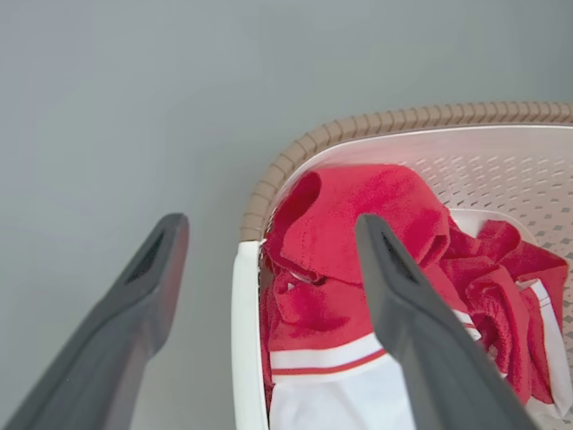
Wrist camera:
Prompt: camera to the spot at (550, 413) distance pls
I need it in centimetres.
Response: 30 centimetres

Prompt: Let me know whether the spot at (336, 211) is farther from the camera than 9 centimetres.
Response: yes

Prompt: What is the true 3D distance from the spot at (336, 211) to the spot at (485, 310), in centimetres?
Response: 12 centimetres

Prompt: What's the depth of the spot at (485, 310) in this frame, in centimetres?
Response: 27 centimetres

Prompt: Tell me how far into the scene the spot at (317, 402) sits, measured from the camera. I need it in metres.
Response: 0.20 metres

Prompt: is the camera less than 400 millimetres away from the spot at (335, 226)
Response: yes

